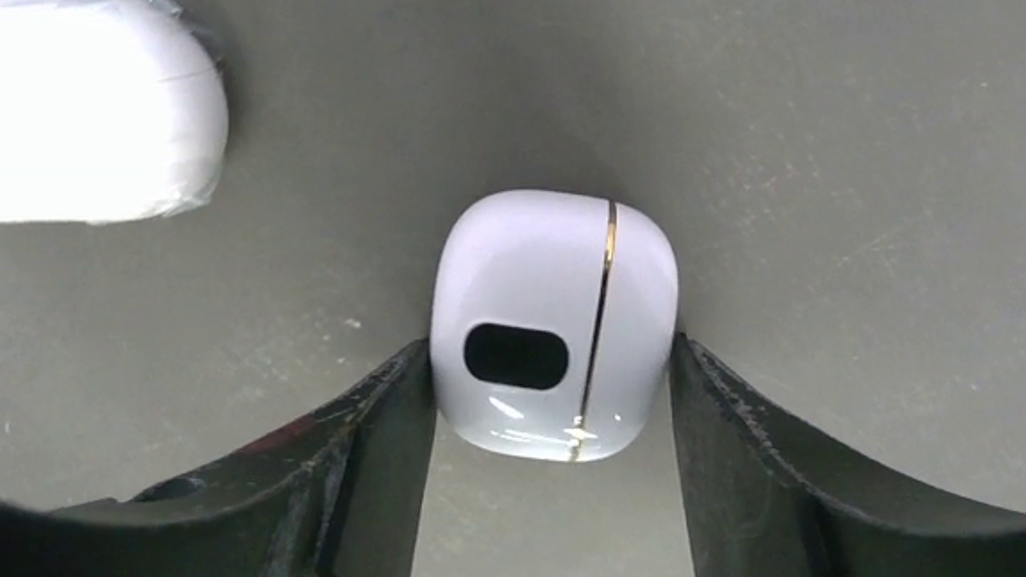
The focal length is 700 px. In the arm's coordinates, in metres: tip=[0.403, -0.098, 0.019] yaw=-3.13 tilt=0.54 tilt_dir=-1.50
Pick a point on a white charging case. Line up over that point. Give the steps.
White charging case: at (558, 286)
Going straight down, the gripper lands at: (554, 352)
Gap right in the image ~ 0.001 m
Gap up in the image ~ 0.023 m
Image right, in the arm's axes = (cos(yaw), sin(yaw)) = (cos(-3.13), sin(-3.13)) = (-1.000, -0.012)
Image up, in the arm's axes = (-sin(yaw), cos(yaw)) = (0.012, -1.000)
Move = gap right * image right + gap up * image up = 0.001 * (-1.000, -0.012) + 0.023 * (0.012, -1.000) = (-0.001, -0.023) m
Goal = tip + move = (0.403, -0.098) + (-0.001, -0.023) = (0.402, -0.121) m
Length of the move = sqrt((-0.001)**2 + (-0.023)**2) = 0.023 m
Lined up to begin with (within 0.02 m)? 0.023 >= 0.02, so no
